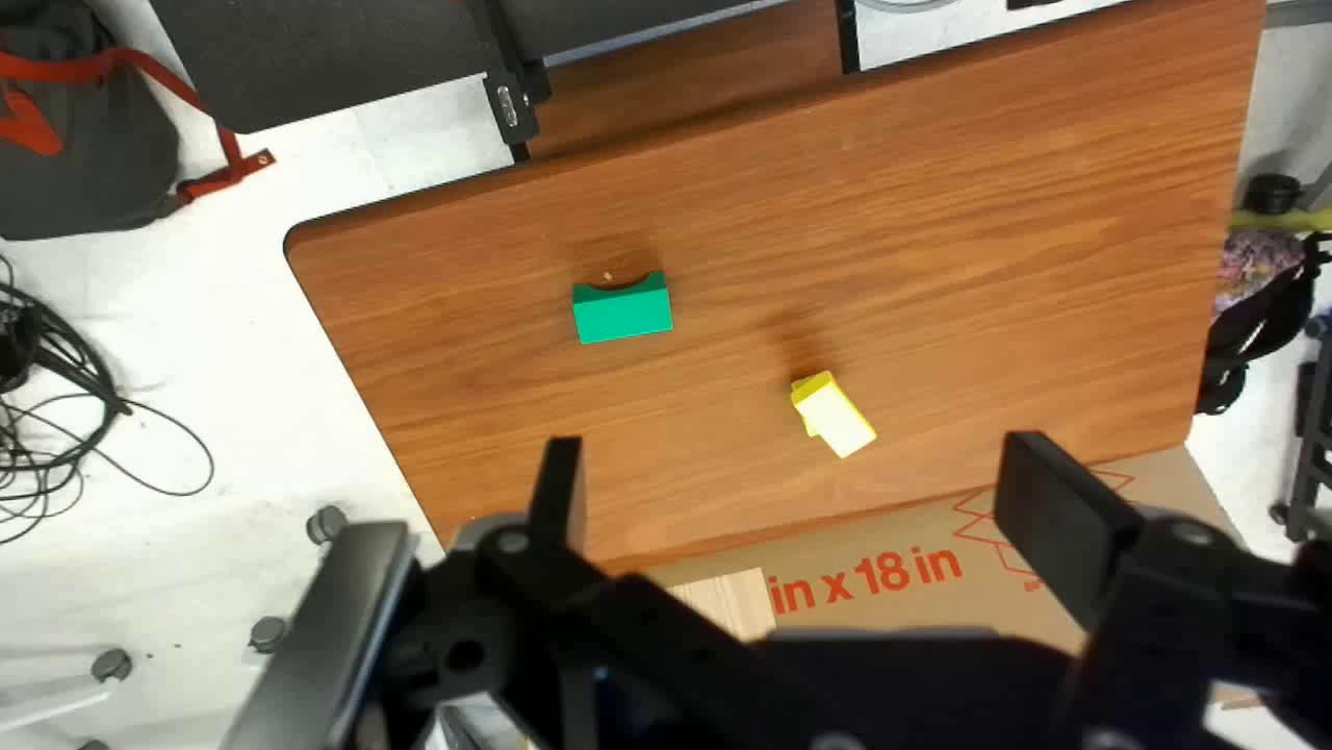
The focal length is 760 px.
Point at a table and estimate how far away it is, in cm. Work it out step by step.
Location: (989, 208)
Edges: (380, 428), (1228, 203)
Size in the image = sqrt((1228 - 380)^2 + (428 - 203)^2) = 877 px
Real size ≈ 59.4 cm
Distance = focal length * real size / size in the image = 760 * 59.4 / 877 = 51.5 cm
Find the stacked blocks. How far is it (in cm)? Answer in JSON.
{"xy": [835, 416], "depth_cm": 51.7}
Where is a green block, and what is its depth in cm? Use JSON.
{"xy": [622, 310], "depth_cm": 47.9}
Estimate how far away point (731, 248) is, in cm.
49.4
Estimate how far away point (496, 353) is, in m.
0.522
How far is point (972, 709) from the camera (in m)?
0.082
